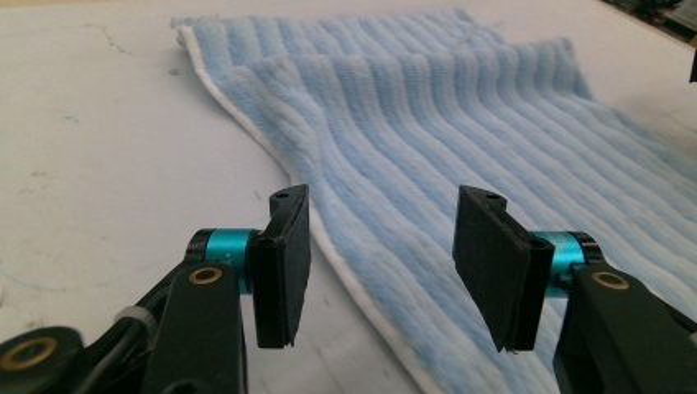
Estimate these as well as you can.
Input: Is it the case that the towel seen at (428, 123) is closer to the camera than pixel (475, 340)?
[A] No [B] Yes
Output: [A] No
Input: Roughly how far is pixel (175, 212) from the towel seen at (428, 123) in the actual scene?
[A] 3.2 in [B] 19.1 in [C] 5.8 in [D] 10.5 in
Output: [C] 5.8 in
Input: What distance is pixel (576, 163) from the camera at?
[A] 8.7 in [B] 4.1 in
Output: [A] 8.7 in
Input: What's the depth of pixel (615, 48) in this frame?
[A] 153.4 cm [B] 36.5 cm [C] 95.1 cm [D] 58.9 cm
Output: [B] 36.5 cm
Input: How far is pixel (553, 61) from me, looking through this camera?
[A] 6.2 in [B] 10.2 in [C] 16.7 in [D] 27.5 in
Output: [B] 10.2 in
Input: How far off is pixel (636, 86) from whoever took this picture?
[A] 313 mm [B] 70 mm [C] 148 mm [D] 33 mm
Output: [A] 313 mm
